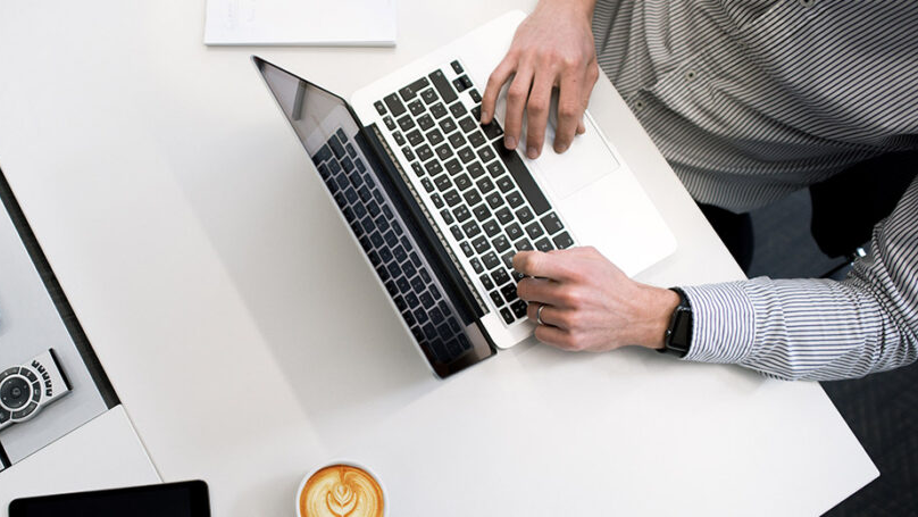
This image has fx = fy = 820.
From the lens, the laptop keyboard at (473, 182) is about 33.8 inches away.
The true width of the shirt cuff is 3.0 inches.
The span of the laptop keyboard at (473, 182) along its longest direction is 10.5 inches.
From where the picture was taken, the silver laptop at (462, 193) is about 33.6 inches away.
